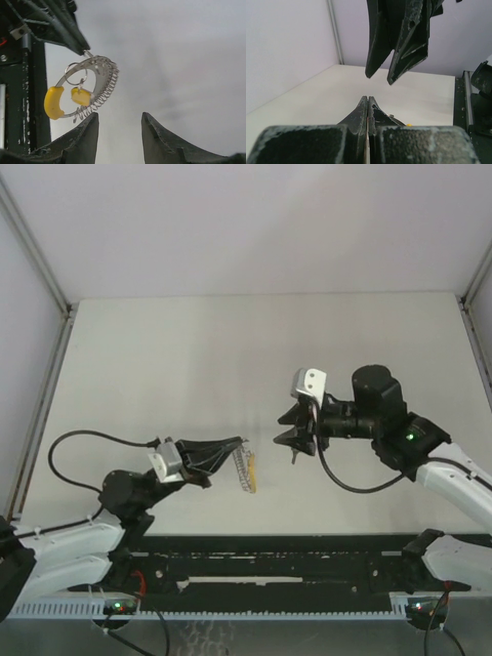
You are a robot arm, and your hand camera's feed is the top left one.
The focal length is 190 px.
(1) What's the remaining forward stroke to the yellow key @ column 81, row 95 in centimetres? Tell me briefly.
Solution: About 5.0 cm along the axis.
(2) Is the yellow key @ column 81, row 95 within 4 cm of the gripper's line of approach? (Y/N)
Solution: N
